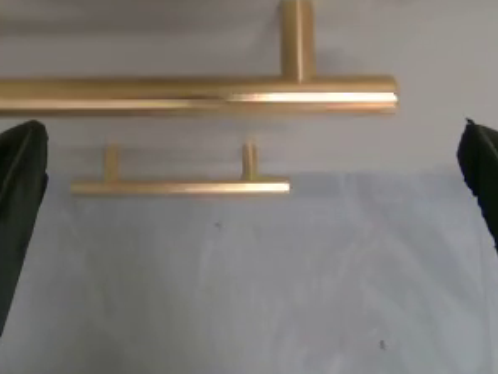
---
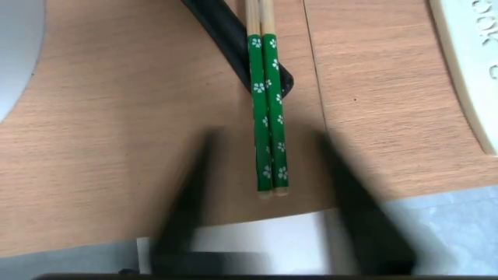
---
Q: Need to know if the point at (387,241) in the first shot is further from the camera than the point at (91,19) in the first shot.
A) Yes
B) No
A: A
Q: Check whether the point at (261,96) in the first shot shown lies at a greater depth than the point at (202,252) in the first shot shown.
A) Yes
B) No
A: B
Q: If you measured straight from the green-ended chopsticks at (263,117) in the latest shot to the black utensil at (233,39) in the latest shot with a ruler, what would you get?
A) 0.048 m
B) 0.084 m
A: A
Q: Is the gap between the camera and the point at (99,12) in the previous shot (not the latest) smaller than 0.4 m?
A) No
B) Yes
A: B
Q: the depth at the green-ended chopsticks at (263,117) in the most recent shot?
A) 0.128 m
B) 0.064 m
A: A
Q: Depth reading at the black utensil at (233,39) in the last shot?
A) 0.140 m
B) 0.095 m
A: A
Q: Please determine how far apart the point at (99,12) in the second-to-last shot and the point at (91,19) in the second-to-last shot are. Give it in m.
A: 0.006 m.
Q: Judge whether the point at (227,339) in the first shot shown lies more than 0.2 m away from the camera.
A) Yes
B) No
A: A
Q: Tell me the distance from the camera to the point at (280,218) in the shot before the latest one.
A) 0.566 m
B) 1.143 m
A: A
